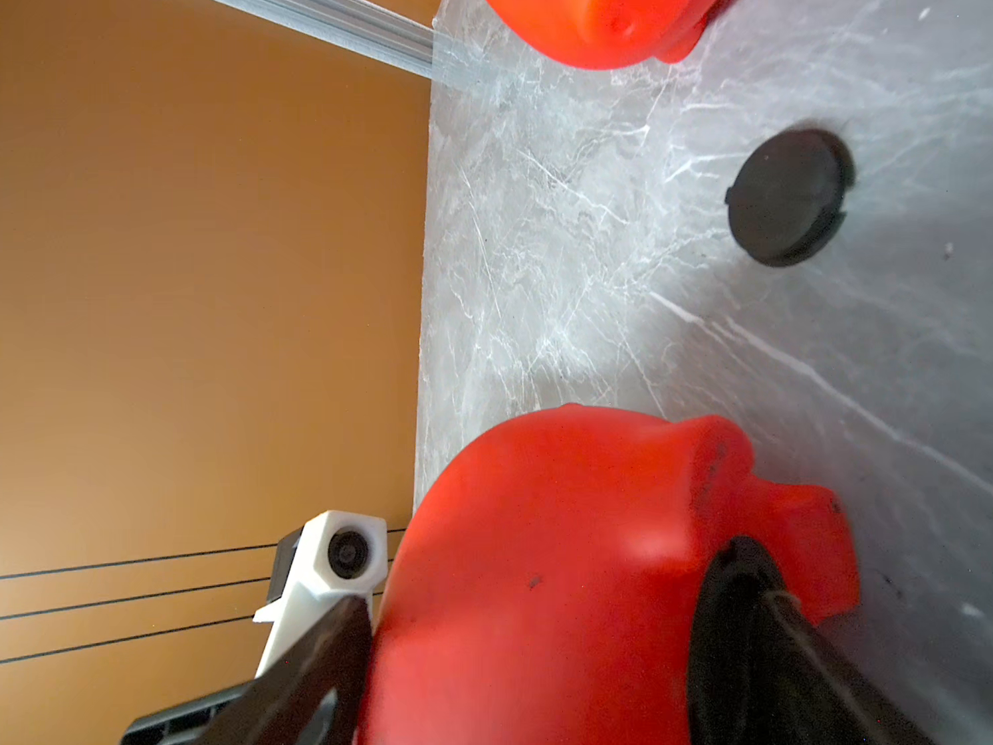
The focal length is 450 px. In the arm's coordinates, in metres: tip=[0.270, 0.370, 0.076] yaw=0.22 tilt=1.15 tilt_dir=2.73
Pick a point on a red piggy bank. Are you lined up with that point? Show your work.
Red piggy bank: at (597, 21)
Going straight down, the gripper lands at: (566, 620)
Error right in the picture ~ -0.006 m (measured parallel to the ground, though from here the point appears right of the landing spot)
Error up in the picture ~ 0.140 m
Picture right, in the arm's axes = (cos(yaw), sin(yaw)) = (cos(0.22), sin(0.22)) = (0.976, 0.218)
Picture up, in the arm's axes = (-sin(yaw), cos(yaw)) = (-0.218, 0.976)
Move = error right * picture right + error up * picture up = -0.006 * (0.976, 0.218) + 0.140 * (-0.218, 0.976) = (-0.036, 0.135) m
Target = tip + move = (0.270, 0.370) + (-0.036, 0.135) = (0.234, 0.505) m
Length of the move = sqrt((-0.036)**2 + 0.135**2) = 0.140 m
Lined up (within 0.02 m)? 0.140 >= 0.02, so no
